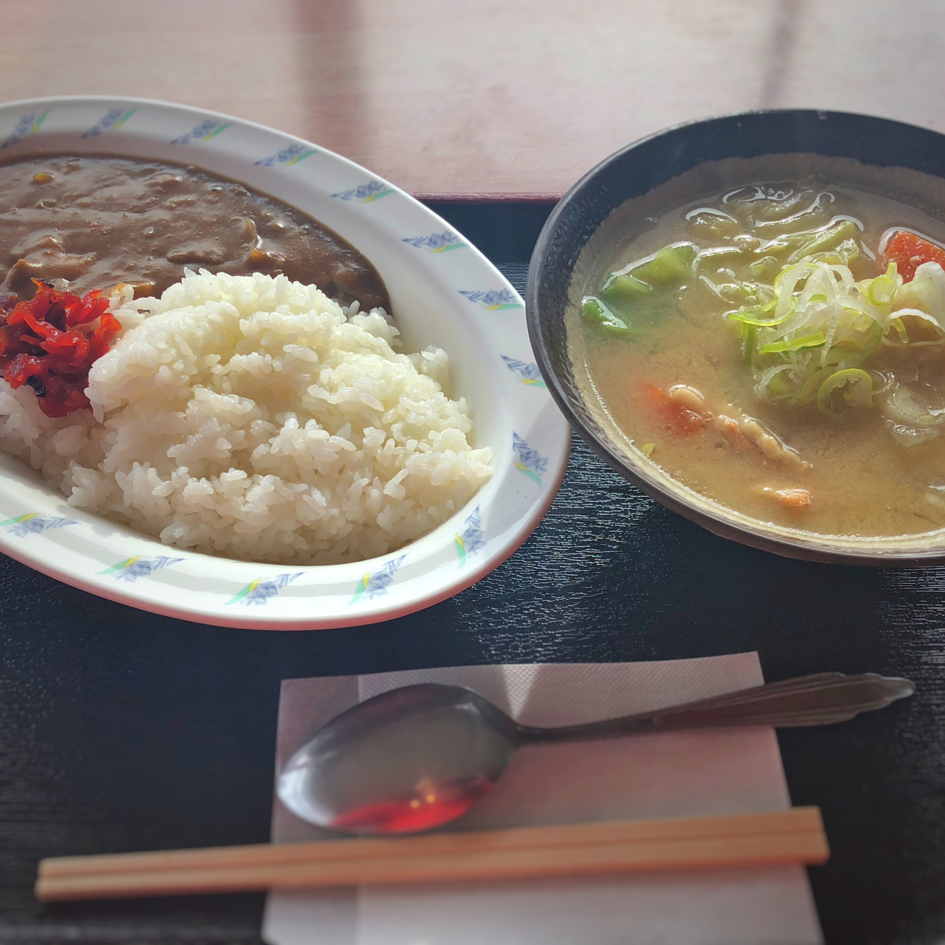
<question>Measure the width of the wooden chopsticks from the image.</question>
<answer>12 millimeters.</answer>
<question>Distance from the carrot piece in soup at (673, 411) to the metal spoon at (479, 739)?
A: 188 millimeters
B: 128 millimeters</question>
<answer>B</answer>
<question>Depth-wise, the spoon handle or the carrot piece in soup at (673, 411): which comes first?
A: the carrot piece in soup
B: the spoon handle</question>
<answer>B</answer>
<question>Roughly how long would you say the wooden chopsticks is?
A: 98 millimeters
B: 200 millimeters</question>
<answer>B</answer>
